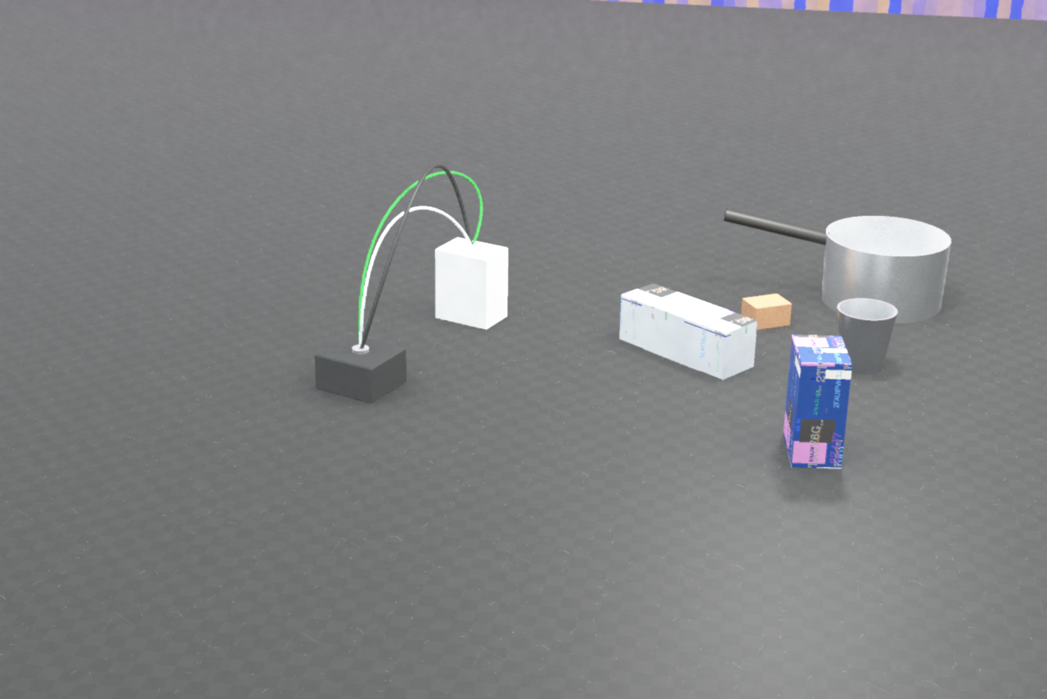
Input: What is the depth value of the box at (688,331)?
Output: The camera is 2.42 m from the box at (688,331).
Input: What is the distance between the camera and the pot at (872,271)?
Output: Close to 2.59 m.
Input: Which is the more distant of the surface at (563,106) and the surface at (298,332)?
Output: The surface at (563,106), by depth.
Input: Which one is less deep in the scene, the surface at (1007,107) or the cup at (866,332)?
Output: Pretty sure it's the cup at (866,332).
